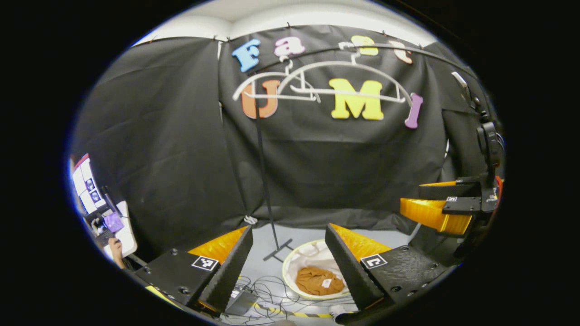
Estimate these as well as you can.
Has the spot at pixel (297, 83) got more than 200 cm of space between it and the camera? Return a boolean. False
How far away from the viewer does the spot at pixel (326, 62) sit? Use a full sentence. The spot at pixel (326, 62) lies at roughly 66.4 cm from the camera.
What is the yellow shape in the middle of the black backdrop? It is a large letter M.
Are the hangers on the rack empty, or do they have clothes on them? The hangers are empty.
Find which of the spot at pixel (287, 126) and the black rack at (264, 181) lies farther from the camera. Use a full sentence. Ranking the spot at pixel (287, 126) and the black rack at (264, 181) by depth, the farther comes out as the spot at pixel (287, 126).
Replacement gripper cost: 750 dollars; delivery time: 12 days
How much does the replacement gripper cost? 750 dollars
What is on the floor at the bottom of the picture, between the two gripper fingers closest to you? It is a pale round basket with brown cloth inside.
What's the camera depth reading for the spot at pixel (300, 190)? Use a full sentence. From the lens, the spot at pixel (300, 190) is about 106.3 cm away.
